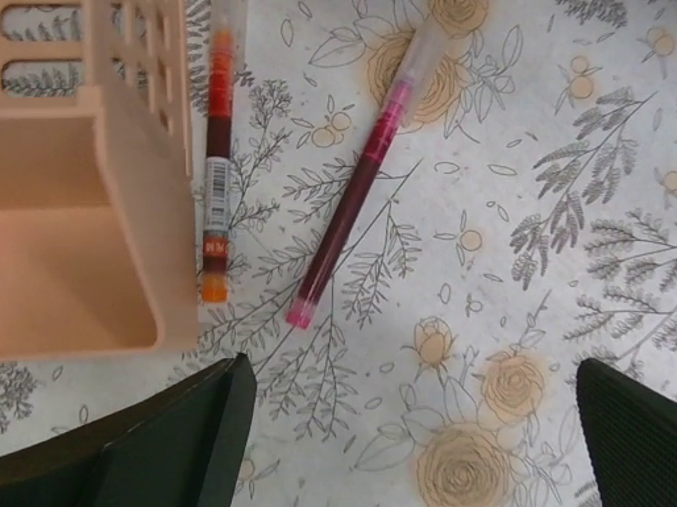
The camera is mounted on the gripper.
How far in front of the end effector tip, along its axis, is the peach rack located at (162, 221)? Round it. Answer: 6 centimeters
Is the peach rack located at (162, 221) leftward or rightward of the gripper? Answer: left
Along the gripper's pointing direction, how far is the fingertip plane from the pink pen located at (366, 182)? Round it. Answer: 10 centimeters
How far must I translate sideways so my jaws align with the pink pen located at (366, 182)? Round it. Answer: left: 2 centimeters
